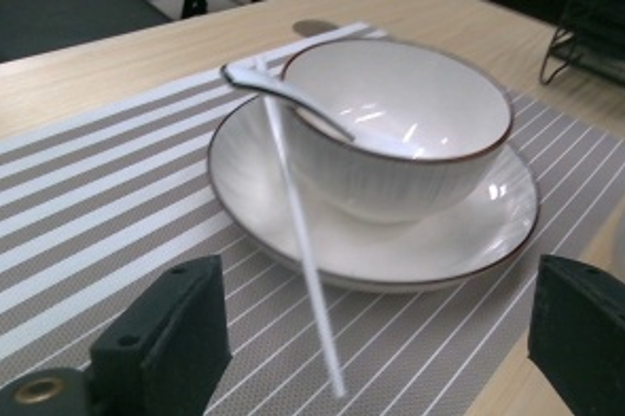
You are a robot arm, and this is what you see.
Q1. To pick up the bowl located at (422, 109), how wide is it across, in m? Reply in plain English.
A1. The breadth of the bowl located at (422, 109) is about 0.104 m.

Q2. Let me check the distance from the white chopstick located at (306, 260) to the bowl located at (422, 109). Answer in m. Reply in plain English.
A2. The estimated distance from the bowl located at (422, 109) to the white chopstick located at (306, 260) is 0.128 m.

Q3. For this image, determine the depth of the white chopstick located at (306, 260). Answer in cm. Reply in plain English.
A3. The white chopstick located at (306, 260) appears at a camera distance of 19.1 cm.

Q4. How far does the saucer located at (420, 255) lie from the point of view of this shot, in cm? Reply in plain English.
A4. Seen from the camera, the saucer located at (420, 255) lies at a depth of 24.2 cm.

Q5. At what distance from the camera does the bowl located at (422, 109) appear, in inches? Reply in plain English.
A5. The camera sees the bowl located at (422, 109) at a depth of 10.4 in.

